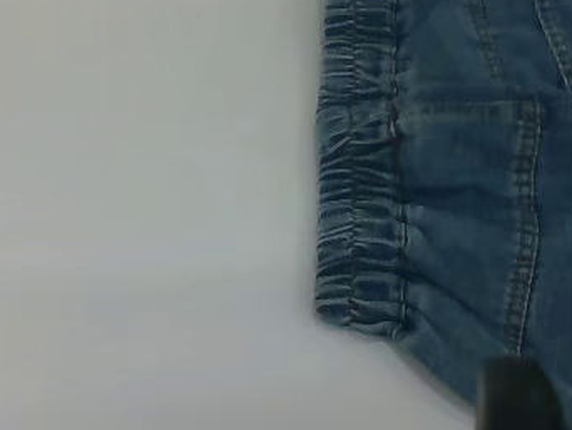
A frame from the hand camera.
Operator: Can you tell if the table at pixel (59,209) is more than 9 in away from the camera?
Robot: Yes
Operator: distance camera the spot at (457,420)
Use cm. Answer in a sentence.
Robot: The range from the camera to the spot at (457,420) is 47.0 cm.
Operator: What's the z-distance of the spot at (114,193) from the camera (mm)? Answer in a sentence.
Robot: The camera is separated from the spot at (114,193) by 549 mm.
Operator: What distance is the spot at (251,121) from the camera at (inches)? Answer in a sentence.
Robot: Seen from the camera, the spot at (251,121) lies at a depth of 22.6 in.
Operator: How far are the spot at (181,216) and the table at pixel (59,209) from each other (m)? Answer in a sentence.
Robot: The direct distance between the spot at (181,216) and the table at pixel (59,209) works out to 0.064 m.
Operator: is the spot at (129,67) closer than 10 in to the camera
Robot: No
